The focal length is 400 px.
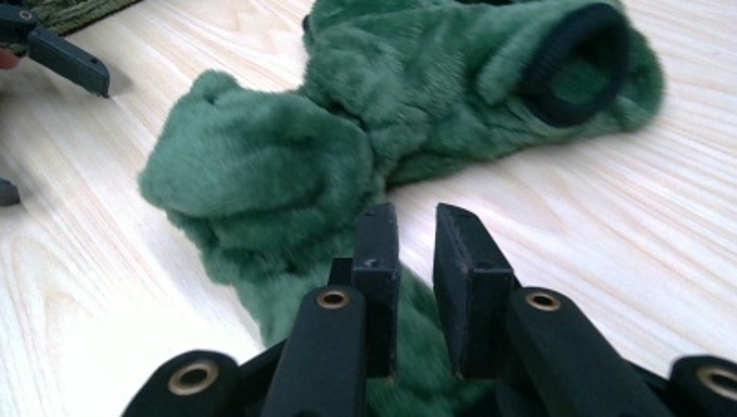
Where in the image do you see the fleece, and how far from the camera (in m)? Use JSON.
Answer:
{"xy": [353, 125], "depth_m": 0.153}

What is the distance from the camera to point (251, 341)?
15.4 cm

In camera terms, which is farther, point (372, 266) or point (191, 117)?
point (191, 117)

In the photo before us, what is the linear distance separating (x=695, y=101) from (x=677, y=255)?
93 mm

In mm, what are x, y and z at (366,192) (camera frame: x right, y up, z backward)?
(-1, 6, -156)

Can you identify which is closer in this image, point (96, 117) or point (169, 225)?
point (169, 225)

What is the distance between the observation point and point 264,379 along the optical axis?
0.205 feet

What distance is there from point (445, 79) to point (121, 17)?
26.9 cm

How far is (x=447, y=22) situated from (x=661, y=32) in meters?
0.149

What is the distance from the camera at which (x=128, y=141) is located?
0.222 metres

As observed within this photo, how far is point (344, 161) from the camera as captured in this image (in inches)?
5.87

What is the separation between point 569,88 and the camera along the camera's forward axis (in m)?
0.160

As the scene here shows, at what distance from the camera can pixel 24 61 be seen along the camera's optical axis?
27.9 centimetres

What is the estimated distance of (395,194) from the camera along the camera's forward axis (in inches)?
7.25

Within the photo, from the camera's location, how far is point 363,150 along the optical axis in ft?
0.502

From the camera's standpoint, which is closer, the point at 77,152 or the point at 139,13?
the point at 77,152

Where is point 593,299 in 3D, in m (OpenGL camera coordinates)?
(0.085, -0.034, -0.149)

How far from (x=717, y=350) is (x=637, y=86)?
11.9 centimetres
